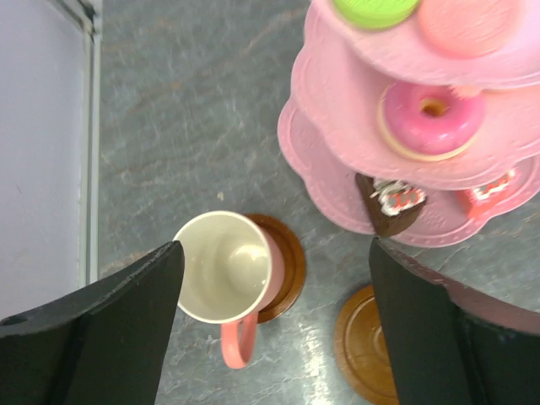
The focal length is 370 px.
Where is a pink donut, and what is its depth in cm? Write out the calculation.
Location: (430, 120)
Opposite edges: (379, 117), (478, 129)
Size in pixels = sqrt((478 - 379)^2 + (129 - 117)^2) = 100 px
True size: about 6.4 cm
Distance = focal length * true size / size in pixels = 370 * 6.4 / 100 = 23.7 cm
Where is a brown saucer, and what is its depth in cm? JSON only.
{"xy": [360, 348], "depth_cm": 32.9}
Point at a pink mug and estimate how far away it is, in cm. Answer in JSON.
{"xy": [234, 274], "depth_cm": 36.7}
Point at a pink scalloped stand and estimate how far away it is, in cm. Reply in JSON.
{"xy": [442, 227], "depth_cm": 33.6}
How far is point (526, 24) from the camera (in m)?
0.169
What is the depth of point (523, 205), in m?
0.338
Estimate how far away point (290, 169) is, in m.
0.391
